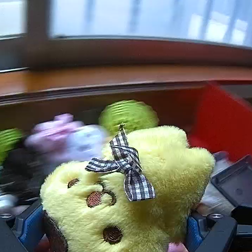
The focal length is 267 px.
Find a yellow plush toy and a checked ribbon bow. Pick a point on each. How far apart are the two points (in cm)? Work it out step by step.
Yellow plush toy: pixel (128, 201), depth ≈ 11.1 cm
Checked ribbon bow: pixel (124, 171), depth ≈ 11.7 cm
Gap across the image ≈ 1.2 cm
Depth gap = 11.7 - 11.1 = 0.6 cm
Total distance = sqrt(gap across the image^2 + depth gap^2) = sqrt(1.2^2 + 0.6^2) = 1.3 cm
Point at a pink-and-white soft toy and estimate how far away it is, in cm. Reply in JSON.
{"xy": [68, 135], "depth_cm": 29.9}
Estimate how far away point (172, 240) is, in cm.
11.5
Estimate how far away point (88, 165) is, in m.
0.12
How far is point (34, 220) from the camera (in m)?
0.11
